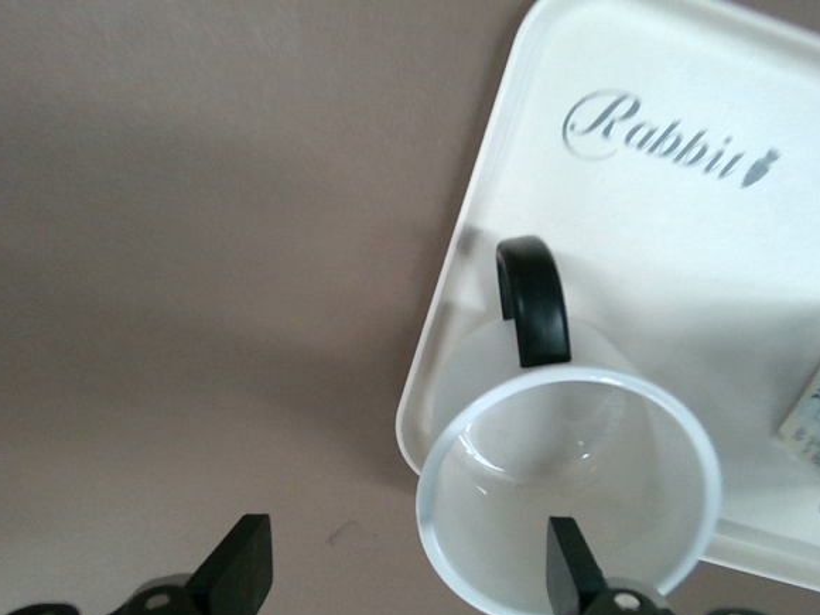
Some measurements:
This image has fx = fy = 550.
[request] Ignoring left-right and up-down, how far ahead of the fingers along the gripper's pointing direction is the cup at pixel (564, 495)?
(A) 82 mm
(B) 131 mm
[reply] (A)
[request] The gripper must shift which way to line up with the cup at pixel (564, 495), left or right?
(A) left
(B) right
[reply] (B)
